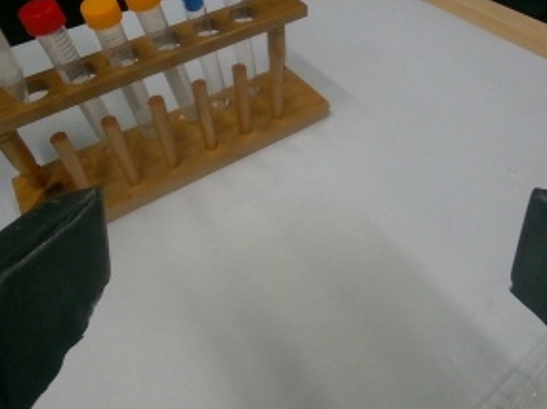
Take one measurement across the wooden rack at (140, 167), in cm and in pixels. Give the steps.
Physical size ≈ 9.1 cm
Edge pixels: (128, 64), (174, 190)
Apparent size = √((174 − 128)² + (190 − 64)²) = 134 px
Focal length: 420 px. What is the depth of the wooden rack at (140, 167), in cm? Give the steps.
Depth = focal length × physical size ÷ apparent size = 420 × 9.1 ÷ 134 = 28.5 cm
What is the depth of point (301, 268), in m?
0.257
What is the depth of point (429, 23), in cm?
44.0
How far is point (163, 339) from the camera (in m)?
0.232
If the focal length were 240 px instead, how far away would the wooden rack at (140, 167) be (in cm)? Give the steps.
Depth = focal length × physical size ÷ apparent size = 240 × 9.1 ÷ 134 = 16.3 cm
